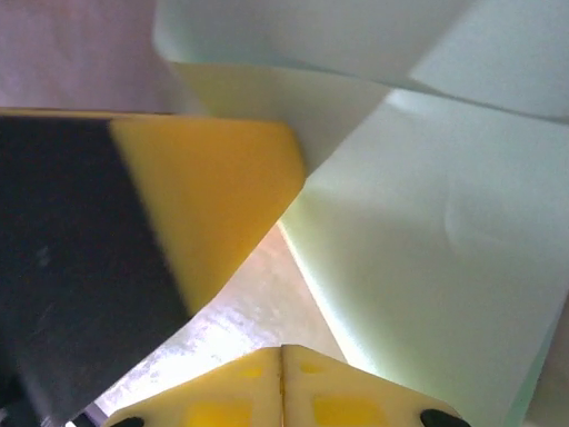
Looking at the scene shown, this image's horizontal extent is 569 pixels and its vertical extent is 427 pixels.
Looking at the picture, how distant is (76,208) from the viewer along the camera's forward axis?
0.067 meters

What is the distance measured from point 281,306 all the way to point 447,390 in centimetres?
4.7

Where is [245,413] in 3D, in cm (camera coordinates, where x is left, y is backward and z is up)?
(0.6, -7.0, -3.2)

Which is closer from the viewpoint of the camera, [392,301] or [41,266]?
[41,266]

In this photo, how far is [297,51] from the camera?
8.7 cm

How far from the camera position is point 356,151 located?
0.287 feet

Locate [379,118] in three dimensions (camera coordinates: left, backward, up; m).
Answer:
(-0.018, -0.081, 0.018)

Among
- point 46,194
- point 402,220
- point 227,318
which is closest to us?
point 46,194

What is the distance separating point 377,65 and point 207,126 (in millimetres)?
33

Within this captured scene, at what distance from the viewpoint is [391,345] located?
0.333 ft

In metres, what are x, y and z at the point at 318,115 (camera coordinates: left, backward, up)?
(-0.007, -0.090, 0.021)

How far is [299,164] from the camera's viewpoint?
95 millimetres

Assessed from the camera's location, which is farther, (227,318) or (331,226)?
(227,318)

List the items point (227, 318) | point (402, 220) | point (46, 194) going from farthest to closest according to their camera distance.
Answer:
1. point (227, 318)
2. point (402, 220)
3. point (46, 194)

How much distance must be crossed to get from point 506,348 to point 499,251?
0.79 inches

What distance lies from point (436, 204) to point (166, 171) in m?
0.049

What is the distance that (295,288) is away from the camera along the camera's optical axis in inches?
4.57

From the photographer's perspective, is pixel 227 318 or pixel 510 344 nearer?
pixel 510 344

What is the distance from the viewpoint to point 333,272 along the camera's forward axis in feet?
0.343

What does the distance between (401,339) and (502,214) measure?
39 millimetres

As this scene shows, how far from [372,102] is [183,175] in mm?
37

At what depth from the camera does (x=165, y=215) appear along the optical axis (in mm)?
70

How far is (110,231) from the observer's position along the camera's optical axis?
2.71 inches
